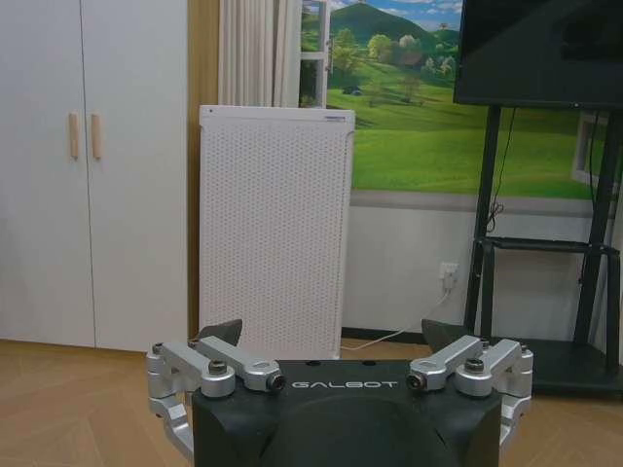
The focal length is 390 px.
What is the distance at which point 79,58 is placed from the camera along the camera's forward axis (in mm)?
1394

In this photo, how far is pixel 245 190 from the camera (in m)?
1.389

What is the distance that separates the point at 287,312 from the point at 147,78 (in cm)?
100.5

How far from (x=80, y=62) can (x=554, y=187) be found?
6.754ft

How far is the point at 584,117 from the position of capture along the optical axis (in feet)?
5.595

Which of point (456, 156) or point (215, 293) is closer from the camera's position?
point (215, 293)

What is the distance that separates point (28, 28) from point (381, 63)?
1.403 metres

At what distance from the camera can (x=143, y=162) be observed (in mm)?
1433

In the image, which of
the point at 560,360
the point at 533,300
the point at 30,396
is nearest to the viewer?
the point at 30,396

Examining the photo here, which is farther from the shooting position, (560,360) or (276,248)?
(560,360)

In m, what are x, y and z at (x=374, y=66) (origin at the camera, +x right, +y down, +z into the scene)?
(0.285, -0.799, 1.758)

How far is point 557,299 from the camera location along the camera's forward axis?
1.851 meters

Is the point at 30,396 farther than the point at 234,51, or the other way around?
the point at 234,51

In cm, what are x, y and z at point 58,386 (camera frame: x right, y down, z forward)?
(-95.2, 55.3, 142.5)

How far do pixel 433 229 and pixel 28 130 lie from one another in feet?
5.784

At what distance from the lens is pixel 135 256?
4.907ft

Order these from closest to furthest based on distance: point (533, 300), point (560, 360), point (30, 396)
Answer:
point (30, 396)
point (560, 360)
point (533, 300)

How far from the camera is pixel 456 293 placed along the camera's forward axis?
1.896 m

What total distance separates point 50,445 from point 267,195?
3.363 feet

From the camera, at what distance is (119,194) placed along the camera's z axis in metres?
1.462

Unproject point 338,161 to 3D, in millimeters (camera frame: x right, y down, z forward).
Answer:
(90, -275, 1340)

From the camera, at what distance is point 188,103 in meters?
1.401

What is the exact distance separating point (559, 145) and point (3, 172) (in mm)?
2366
